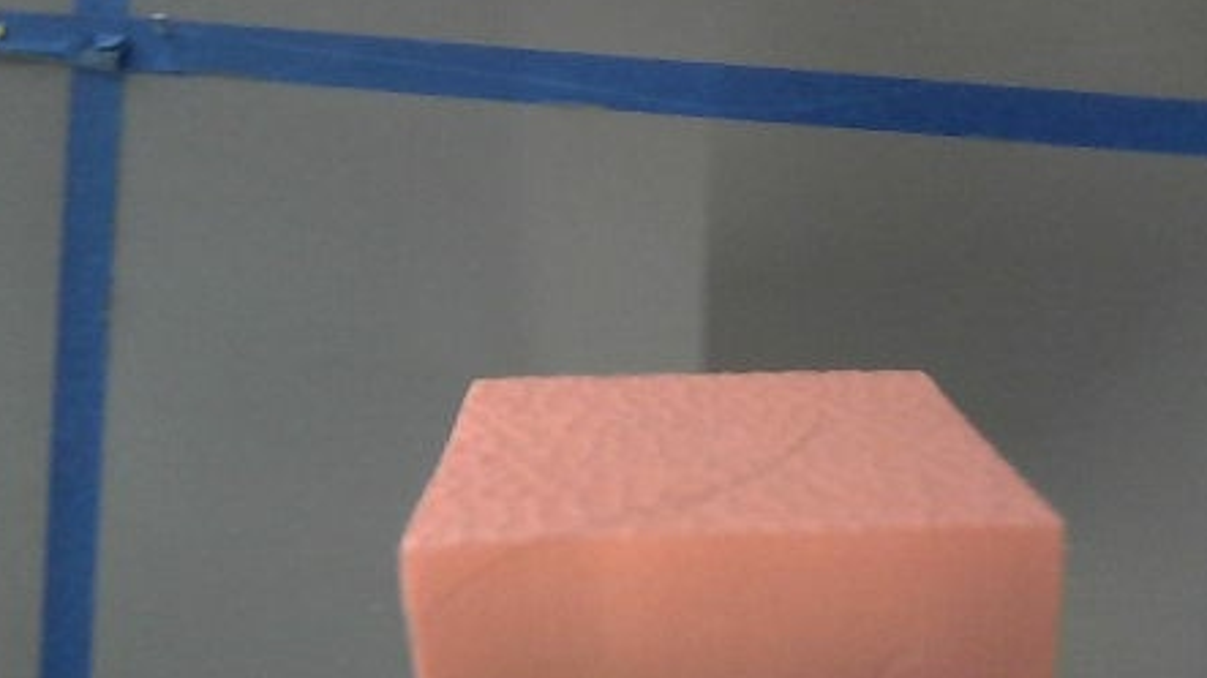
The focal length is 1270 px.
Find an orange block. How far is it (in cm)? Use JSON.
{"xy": [734, 619], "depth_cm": 11.1}
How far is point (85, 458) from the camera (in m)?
0.239
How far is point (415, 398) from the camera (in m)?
0.237
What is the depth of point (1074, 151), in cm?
23.0
